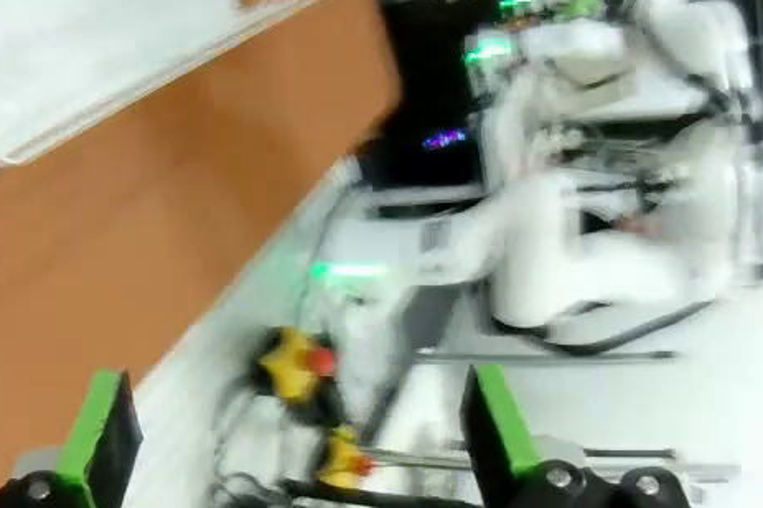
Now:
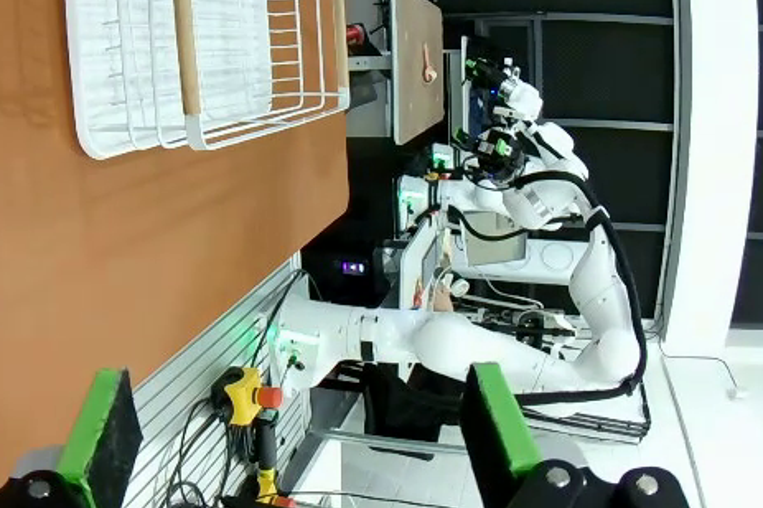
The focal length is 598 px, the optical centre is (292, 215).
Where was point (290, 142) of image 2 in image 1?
[285, 47]
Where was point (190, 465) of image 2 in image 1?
[236, 451]
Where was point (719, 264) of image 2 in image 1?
out of view
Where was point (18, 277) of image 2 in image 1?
out of view
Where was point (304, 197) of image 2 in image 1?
[321, 107]
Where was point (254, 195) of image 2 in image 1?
[236, 132]
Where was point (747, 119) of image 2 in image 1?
out of view
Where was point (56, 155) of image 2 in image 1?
out of view
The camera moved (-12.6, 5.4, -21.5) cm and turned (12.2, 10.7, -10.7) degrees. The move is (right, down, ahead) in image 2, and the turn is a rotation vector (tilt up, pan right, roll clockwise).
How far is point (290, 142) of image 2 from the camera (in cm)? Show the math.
Match in image 1: (285, 47)
Lens distortion: small
Without the rotation = (285, 47) rotated by (-12.2, -10.7, 10.7) degrees = (194, 168)
Parallax in x = 194 - 290 = -96 px
Pixels from centre = 194 - 292 = -98 px
Depth = (focal length × move right - pixels from centre × move ahead) / parallax = (598 × (-12.6) - (-98) × (-21.5)) / (-96) = (-7534.8 - 2107) / (-96) = -9641.8 / (-96) = 100.4 cm
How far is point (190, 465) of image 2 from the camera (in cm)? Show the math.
Match in image 1: (236, 451)
Lens distortion: too large to triangulate
Depth by eye ≈ 87.7 cm
